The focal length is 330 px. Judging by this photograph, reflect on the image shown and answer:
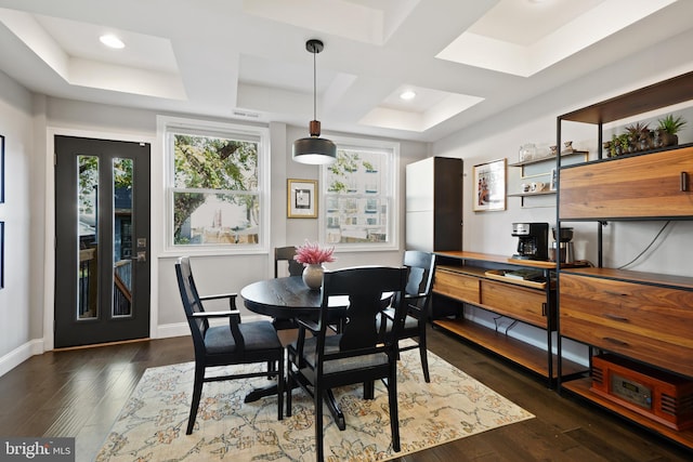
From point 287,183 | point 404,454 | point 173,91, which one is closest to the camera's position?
point 404,454

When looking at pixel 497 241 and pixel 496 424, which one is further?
pixel 497 241

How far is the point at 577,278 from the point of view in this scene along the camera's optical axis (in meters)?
2.38

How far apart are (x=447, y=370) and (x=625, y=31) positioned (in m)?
2.84

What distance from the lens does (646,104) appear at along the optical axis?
2.30 m

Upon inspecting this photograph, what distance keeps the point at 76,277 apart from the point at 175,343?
122 centimetres

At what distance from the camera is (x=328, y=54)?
254cm

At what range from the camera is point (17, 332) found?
10.0 feet

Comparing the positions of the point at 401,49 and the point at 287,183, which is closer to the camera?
the point at 401,49

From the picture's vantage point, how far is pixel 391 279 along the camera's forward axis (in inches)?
71.2

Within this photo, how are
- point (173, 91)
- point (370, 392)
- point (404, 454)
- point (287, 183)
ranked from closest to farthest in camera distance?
point (404, 454) < point (370, 392) < point (173, 91) < point (287, 183)

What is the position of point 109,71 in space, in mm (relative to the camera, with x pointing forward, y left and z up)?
(3180, 2273, 1529)

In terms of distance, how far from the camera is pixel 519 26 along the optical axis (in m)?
2.57

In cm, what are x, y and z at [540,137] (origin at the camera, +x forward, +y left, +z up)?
(331, -195, 93)

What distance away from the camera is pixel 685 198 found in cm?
185

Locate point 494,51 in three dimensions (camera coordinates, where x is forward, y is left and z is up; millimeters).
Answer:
(2762, -1233, 1500)

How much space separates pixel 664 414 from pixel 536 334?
4.22 ft

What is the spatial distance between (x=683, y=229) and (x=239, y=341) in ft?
10.0

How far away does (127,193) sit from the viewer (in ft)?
11.9

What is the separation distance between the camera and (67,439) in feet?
6.46

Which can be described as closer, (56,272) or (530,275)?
(530,275)

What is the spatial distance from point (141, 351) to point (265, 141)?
8.98 ft

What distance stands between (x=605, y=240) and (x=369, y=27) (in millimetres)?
2506
